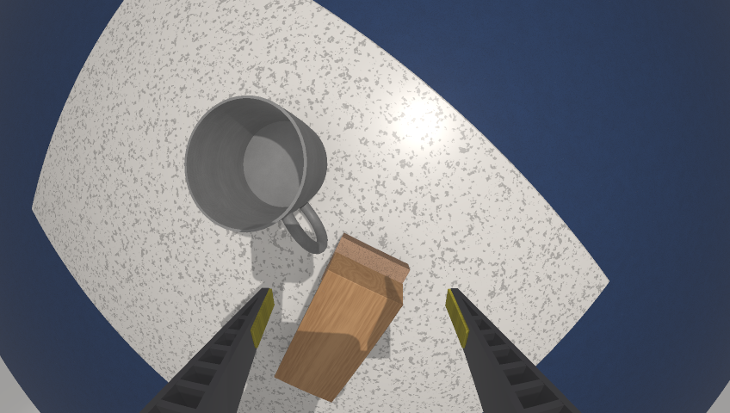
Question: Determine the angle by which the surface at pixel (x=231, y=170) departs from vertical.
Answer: About 2°

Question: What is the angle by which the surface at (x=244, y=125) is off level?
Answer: About 88°

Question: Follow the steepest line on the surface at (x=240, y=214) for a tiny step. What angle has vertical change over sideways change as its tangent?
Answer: About 89°

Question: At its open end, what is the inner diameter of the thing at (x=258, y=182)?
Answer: About 9 cm

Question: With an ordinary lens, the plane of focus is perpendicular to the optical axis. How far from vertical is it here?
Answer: About 82°

